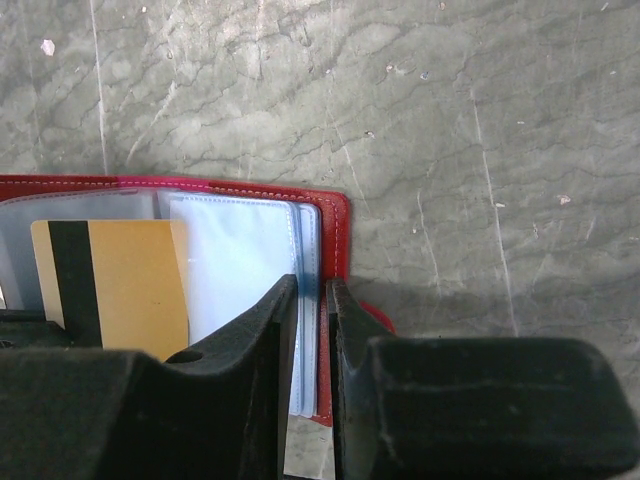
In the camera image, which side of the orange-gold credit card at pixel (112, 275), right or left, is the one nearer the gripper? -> right
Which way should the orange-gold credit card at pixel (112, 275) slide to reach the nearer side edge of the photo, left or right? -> left
